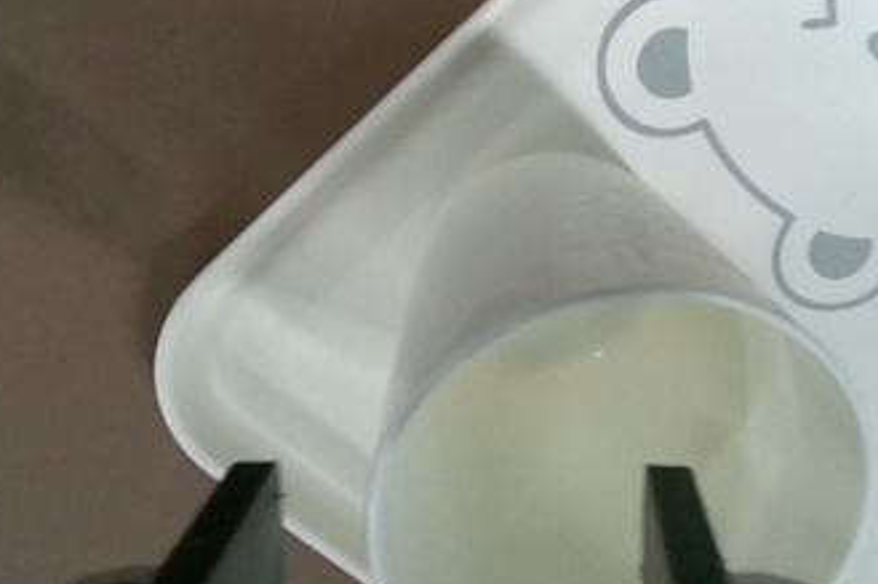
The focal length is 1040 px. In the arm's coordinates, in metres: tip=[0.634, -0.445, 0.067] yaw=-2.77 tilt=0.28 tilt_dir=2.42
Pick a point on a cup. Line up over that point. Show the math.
Cup: pixel (583, 348)
Where the gripper would land: (457, 539)
Error right in the picture ≈ 0.032 m
Error up in the picture ≈ -0.003 m
Picture right, in the arm's axes = (cos(yaw), sin(yaw)) = (cos(-2.77), sin(-2.77)) = (-0.932, -0.363)
Picture up, in the arm's axes = (-sin(yaw), cos(yaw)) = (0.363, -0.932)
Move = error right · picture right + error up · picture up = 0.032 · (-0.932, -0.363) + (-0.003) · (0.363, -0.932) = (-0.031, -0.009) m
New position = tip + move = (0.634, -0.445) + (-0.031, -0.009) = (0.603, -0.454) m
Length of the move = √((-0.031)² + (-0.009)²) = 0.032 m
Already lined up (within 0.02 m)? 0.032 ≥ 0.02, so no
